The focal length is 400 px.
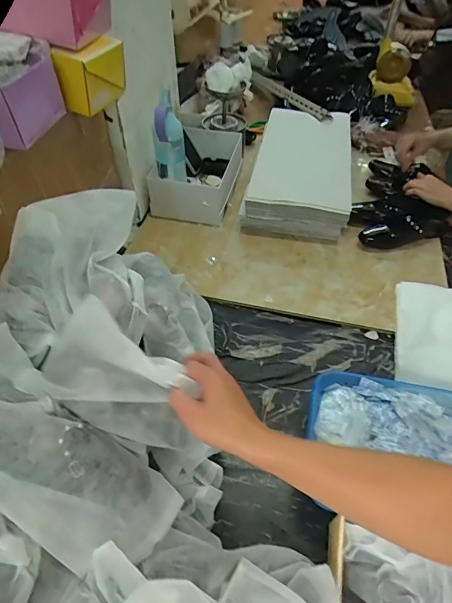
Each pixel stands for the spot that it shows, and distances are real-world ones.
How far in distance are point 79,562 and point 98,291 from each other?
35.4cm

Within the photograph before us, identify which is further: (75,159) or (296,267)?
(296,267)

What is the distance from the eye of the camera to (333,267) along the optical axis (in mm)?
1038

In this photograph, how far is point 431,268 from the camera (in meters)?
1.010

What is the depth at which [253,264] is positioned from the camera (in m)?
0.992

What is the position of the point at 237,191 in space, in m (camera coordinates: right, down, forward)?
(0.036, -0.347, 1.263)

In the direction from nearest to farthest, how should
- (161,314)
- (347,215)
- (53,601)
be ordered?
(53,601) < (161,314) < (347,215)

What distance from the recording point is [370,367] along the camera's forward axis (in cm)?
83.2

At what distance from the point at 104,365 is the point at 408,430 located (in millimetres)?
520

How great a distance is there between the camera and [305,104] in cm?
145.2

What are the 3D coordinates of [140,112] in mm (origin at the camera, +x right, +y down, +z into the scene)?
(-223, -492, 1038)

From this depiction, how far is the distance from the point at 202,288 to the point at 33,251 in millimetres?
433

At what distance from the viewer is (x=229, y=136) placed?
4.070 feet

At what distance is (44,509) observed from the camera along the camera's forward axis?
0.469m

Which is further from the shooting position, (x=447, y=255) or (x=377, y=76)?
(x=377, y=76)

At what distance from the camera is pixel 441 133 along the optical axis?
3.744 ft

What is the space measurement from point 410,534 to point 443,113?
2.469 metres

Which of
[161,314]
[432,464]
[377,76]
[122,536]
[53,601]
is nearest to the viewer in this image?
[432,464]

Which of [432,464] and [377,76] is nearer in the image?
[432,464]

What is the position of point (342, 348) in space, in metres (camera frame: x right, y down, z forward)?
(0.256, 0.103, 0.875)

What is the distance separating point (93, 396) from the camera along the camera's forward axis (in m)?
0.501

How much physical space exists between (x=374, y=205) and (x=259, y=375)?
61.3 cm

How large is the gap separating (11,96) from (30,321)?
0.329 m
